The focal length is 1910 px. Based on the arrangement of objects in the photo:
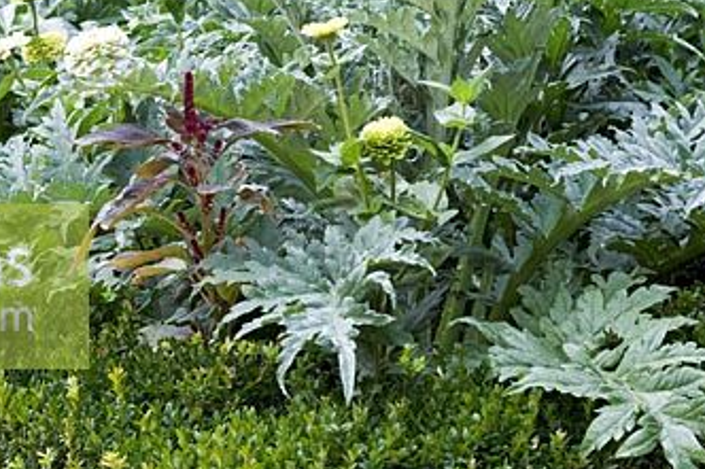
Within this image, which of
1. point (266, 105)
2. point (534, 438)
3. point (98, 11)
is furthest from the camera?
point (98, 11)

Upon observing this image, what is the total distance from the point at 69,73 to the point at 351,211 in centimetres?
56

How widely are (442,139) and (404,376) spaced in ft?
2.02

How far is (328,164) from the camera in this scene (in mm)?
3536

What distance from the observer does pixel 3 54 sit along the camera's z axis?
390 cm

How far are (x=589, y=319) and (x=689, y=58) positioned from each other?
1083mm

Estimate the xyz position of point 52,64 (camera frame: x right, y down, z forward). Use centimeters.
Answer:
(-62, -35, 397)

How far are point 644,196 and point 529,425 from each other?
78 cm

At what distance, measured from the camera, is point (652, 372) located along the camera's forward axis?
9.91 feet

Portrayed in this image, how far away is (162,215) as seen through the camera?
11.1 feet

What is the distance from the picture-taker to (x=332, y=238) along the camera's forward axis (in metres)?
3.27

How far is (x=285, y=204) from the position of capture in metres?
3.57

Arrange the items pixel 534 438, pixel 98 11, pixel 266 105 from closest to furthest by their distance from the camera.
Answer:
pixel 534 438, pixel 266 105, pixel 98 11

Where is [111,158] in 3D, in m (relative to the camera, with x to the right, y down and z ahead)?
(-0.47, -0.15, 3.78)

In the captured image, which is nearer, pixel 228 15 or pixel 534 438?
pixel 534 438

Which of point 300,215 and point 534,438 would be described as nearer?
point 534,438

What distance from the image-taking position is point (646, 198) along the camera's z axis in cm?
360

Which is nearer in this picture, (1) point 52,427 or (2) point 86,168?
(1) point 52,427

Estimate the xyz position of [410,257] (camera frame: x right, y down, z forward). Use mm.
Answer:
(95, 38, 3092)

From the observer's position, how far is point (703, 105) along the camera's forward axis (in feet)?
11.9

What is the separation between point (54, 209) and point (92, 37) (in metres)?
0.38

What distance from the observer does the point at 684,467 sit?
2785 millimetres

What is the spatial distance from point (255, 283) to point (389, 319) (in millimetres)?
232
